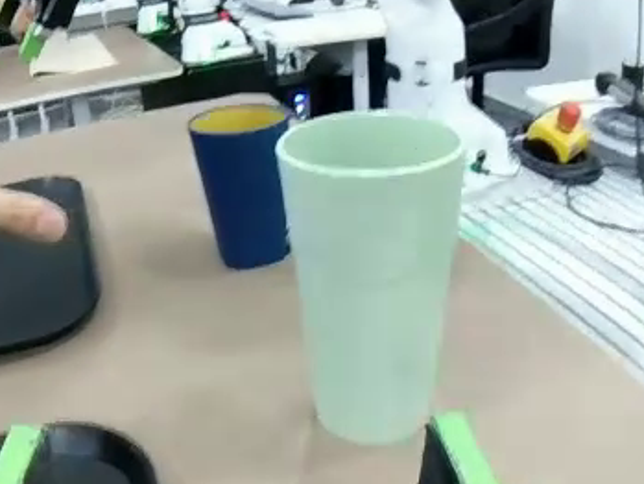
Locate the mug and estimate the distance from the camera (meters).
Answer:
(240, 183), 0.495 meters

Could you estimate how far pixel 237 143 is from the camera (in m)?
0.48

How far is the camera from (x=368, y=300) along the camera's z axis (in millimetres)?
304

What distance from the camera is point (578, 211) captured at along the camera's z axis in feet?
3.03

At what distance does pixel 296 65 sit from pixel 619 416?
283.9 cm

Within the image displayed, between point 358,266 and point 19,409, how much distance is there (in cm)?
24.4

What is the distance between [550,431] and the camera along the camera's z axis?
0.36 m

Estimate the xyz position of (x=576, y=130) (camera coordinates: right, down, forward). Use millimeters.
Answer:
(432, -186, 1065)

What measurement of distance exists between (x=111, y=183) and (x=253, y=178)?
0.29 metres

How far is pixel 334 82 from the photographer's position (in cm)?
294.7

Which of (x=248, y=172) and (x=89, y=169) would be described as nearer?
(x=248, y=172)

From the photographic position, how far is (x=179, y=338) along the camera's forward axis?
0.45 metres

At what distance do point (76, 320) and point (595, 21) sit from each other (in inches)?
126.82

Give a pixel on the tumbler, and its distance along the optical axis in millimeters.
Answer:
(373, 278), 297 millimeters

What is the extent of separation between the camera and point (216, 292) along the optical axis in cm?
50.4

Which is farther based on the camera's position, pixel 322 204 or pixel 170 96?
pixel 170 96

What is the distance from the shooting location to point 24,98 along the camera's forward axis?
1649 mm

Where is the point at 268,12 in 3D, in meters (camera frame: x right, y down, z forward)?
(-0.190, -0.875, 2.442)

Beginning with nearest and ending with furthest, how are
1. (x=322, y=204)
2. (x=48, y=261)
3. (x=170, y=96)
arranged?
(x=322, y=204)
(x=48, y=261)
(x=170, y=96)
